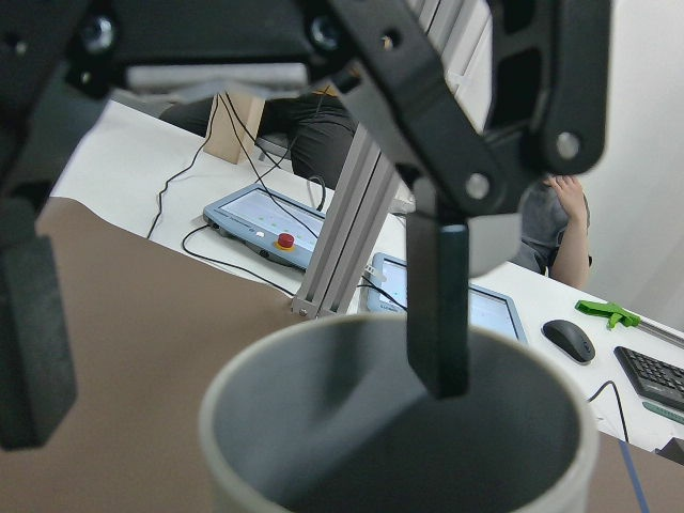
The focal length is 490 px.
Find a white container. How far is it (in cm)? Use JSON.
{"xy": [319, 419], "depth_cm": 14.5}
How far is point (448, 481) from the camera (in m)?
0.15
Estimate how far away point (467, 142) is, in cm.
9.7
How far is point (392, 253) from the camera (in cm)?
108.4
